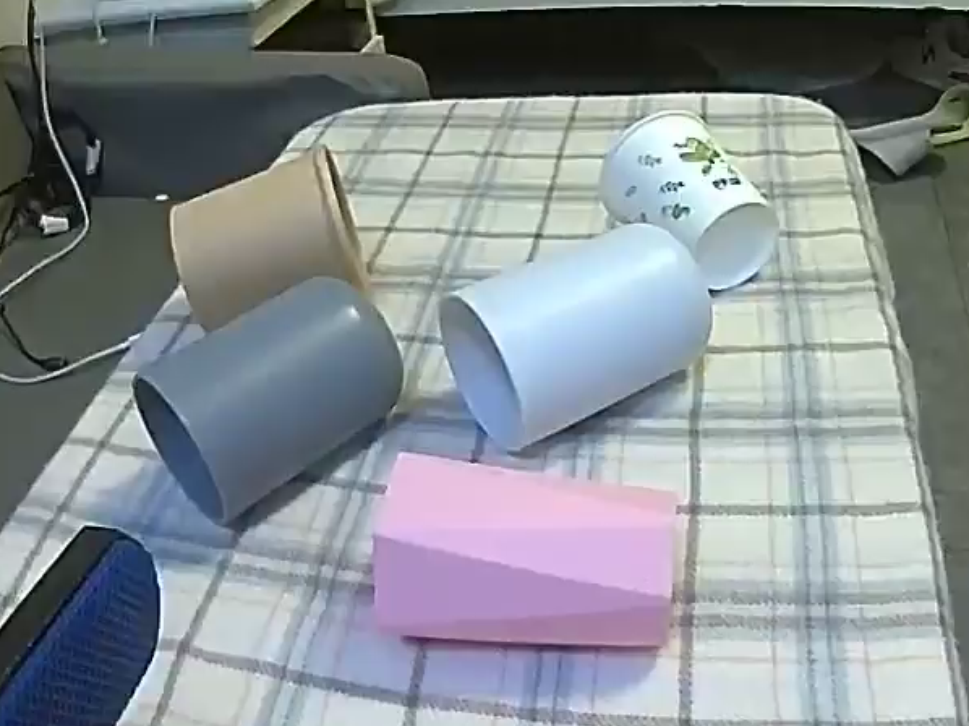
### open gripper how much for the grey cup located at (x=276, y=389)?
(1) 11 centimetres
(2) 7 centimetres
2

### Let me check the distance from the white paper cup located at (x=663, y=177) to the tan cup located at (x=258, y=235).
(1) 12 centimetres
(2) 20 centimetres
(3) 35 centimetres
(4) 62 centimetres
2

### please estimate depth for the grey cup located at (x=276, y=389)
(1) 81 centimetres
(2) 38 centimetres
2

